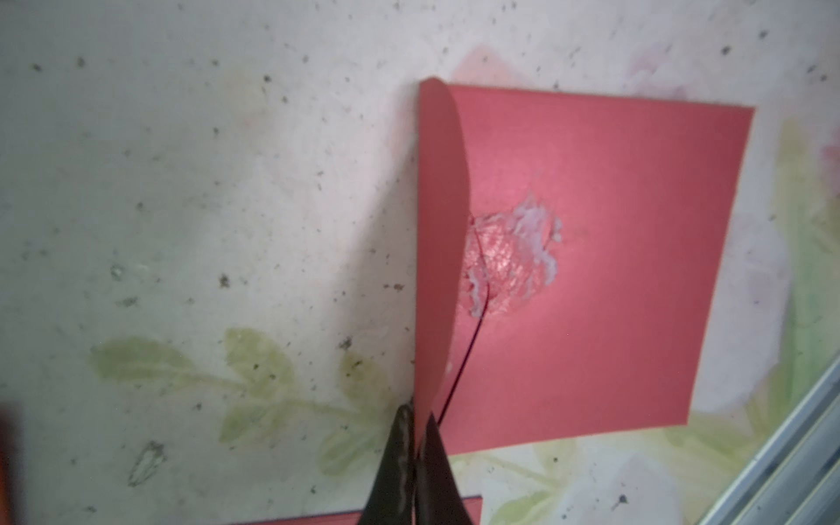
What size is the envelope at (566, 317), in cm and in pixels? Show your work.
True size ≈ 11.0 cm
Opposite edges: (556, 438), (587, 95)
Apparent size = sqrt((587 - 556)^2 + (438 - 95)^2) = 344 px
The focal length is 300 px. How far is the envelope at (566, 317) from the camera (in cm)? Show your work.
Depth = focal length * true size / apparent size = 300 * 11.0 / 344 = 9.6 cm
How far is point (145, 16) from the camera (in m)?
0.068
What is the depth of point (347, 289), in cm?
8.7
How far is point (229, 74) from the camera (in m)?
0.073
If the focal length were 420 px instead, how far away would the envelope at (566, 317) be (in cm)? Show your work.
Depth = focal length * true size / apparent size = 420 * 11.0 / 344 = 13.4 cm
